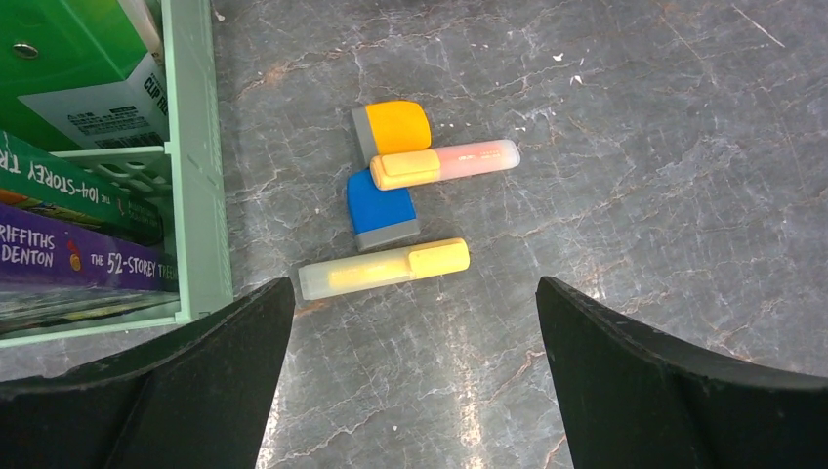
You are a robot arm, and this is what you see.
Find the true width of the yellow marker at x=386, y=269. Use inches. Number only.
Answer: 0.9
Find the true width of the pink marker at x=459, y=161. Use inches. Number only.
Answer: 0.9
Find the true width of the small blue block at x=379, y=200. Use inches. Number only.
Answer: 1.7
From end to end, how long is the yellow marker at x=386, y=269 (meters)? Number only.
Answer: 0.117
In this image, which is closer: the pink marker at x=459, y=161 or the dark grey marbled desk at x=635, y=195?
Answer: pink marker
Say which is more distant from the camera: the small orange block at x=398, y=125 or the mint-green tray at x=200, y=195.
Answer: small orange block
